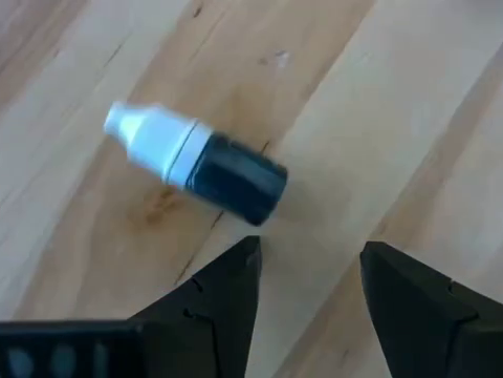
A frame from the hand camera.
depth to the white cap = 8.6cm.
true width of the white cap = 1.6cm.
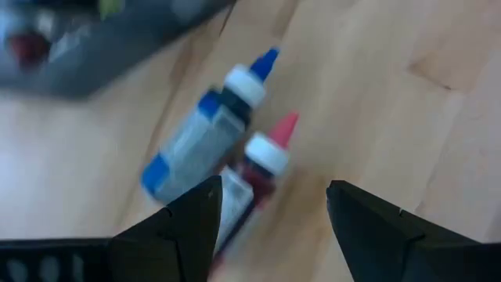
depth to the blue-tipped bottle at (185, 161) = 15.0cm.
true width of the blue-tipped bottle at (185, 161) = 3.3cm.
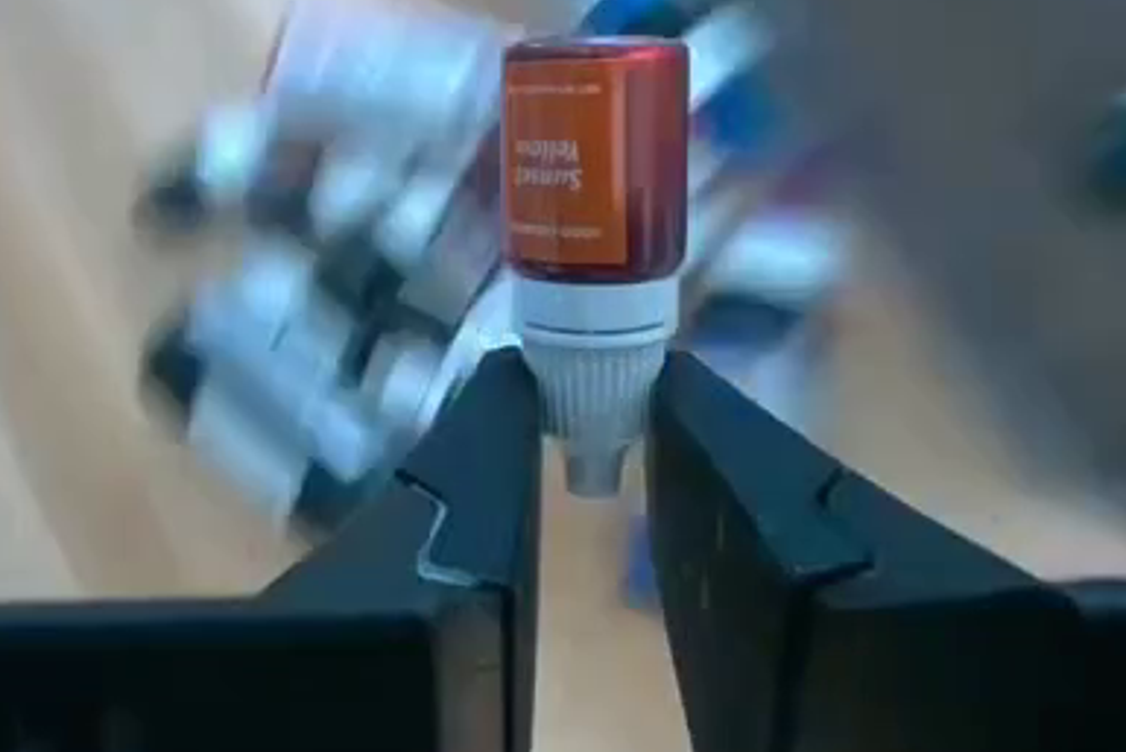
depth to the stray bottle at (592, 86) = 9.1cm.
true width of the stray bottle at (592, 86) = 1.6cm.
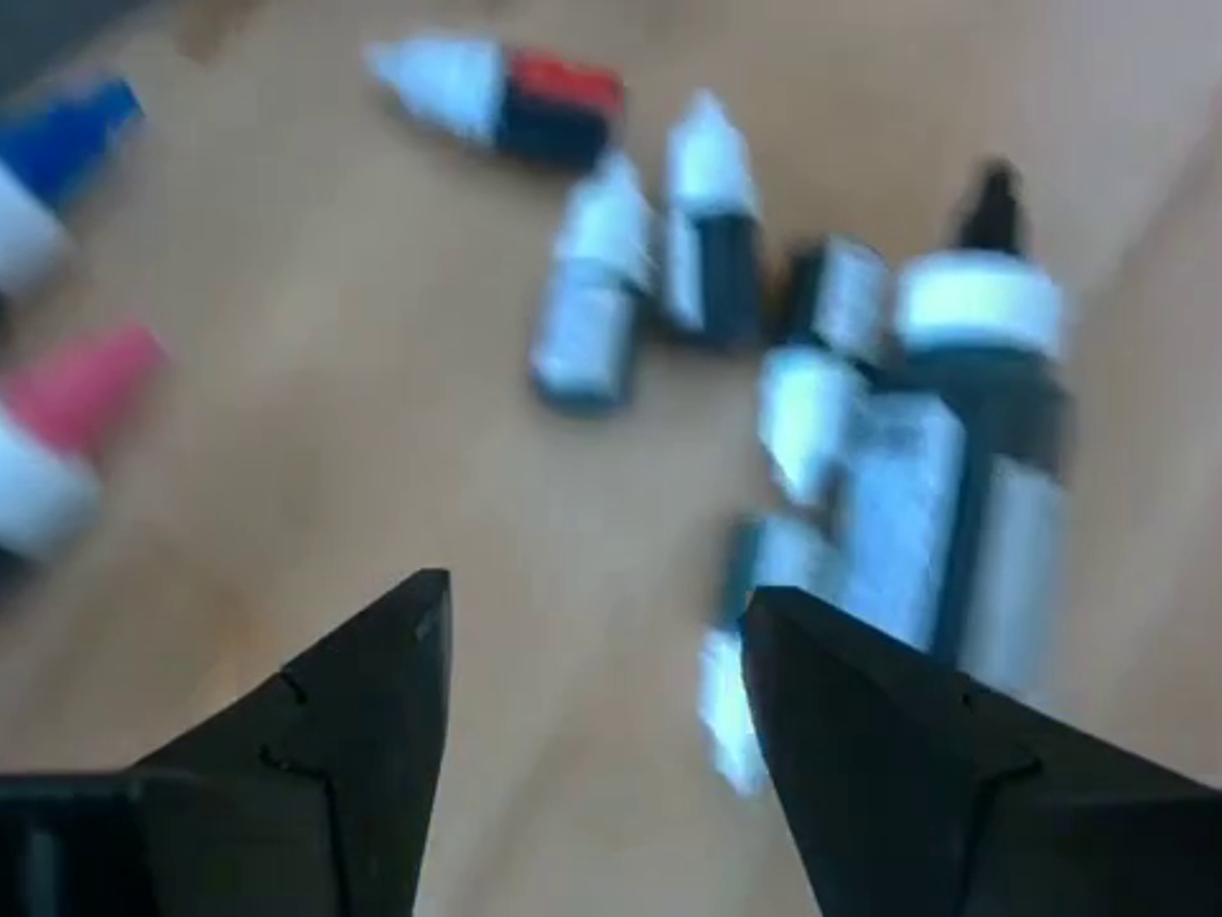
depth to the small white-capped bottle at (581, 360) = 14.8cm.
true width of the small white-capped bottle at (581, 360) = 1.9cm.
